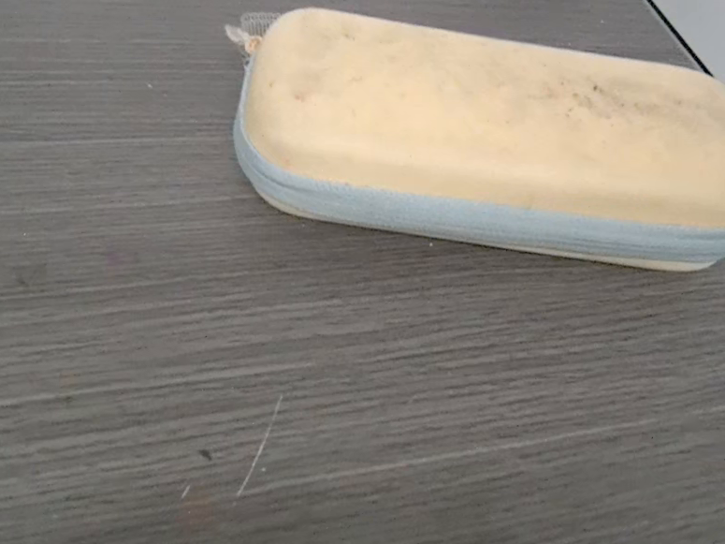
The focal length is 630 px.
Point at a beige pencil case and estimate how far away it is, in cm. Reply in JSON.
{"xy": [401, 127], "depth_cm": 19.2}
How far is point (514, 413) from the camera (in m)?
0.185
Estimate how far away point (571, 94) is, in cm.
20.8
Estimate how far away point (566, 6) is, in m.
0.351
